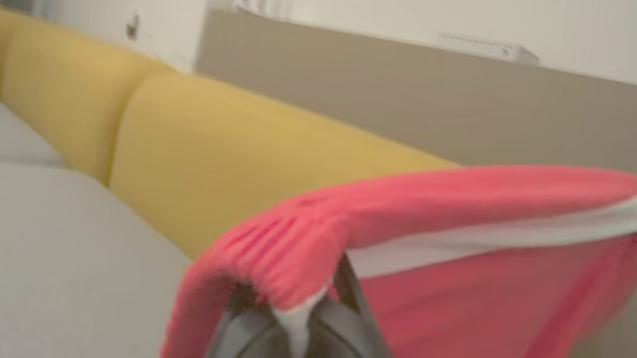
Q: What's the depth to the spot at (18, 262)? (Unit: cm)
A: 82.1 centimeters
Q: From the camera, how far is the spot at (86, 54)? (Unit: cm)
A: 164.0 centimeters
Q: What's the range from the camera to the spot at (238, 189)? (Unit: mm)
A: 1020 millimeters
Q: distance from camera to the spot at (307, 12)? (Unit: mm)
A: 1706 millimeters
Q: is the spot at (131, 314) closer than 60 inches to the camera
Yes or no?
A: yes
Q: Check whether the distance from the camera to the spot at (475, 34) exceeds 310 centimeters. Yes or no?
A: no
